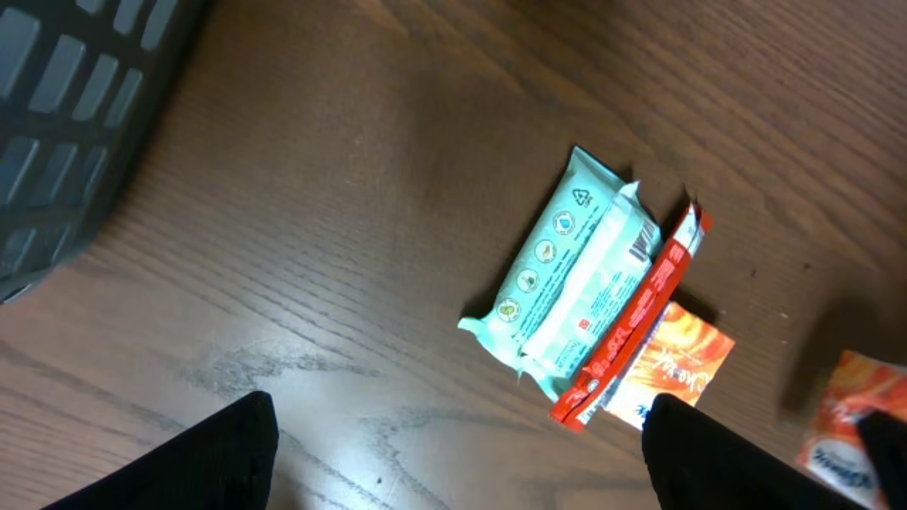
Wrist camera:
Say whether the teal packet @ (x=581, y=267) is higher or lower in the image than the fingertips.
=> higher
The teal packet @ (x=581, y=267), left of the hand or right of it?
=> right
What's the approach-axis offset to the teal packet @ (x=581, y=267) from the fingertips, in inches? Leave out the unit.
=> 6.1
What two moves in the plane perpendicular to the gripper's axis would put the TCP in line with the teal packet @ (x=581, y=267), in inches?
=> right: 2.7, down: 1.8
